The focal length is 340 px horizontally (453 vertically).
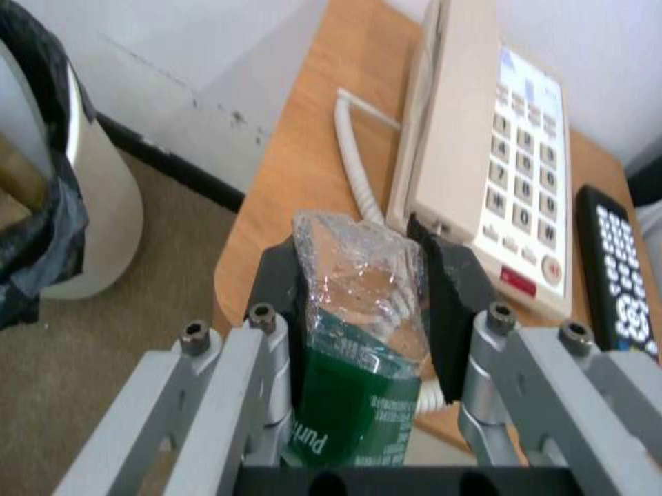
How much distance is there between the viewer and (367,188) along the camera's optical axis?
260 millimetres

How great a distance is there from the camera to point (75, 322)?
1.880ft

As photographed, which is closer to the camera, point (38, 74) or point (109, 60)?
point (38, 74)

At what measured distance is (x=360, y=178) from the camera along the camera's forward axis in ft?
0.862

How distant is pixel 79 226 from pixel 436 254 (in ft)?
1.309

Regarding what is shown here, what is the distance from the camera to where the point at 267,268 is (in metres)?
0.104

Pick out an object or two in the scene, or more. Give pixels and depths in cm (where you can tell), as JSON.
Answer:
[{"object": "black remote", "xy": [614, 269], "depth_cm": 30.7}, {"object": "crushed clear plastic bottle", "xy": [359, 311]}, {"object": "beige phone", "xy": [483, 159], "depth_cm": 24.4}]

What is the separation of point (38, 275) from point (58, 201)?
2.35 inches

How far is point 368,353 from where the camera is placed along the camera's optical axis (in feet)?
0.303

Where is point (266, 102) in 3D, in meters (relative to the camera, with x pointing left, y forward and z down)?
(0.106, 0.560, -0.185)

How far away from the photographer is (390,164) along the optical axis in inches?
11.64

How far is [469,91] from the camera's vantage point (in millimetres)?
254

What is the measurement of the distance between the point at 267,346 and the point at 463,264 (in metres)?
0.063

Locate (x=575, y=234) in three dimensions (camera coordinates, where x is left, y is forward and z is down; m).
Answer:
(-0.250, 0.340, -0.012)

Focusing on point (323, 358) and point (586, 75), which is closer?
point (323, 358)

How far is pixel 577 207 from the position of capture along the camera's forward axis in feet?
1.158

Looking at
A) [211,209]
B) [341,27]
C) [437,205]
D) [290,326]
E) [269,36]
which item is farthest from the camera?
[211,209]

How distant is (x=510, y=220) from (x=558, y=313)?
6.4cm
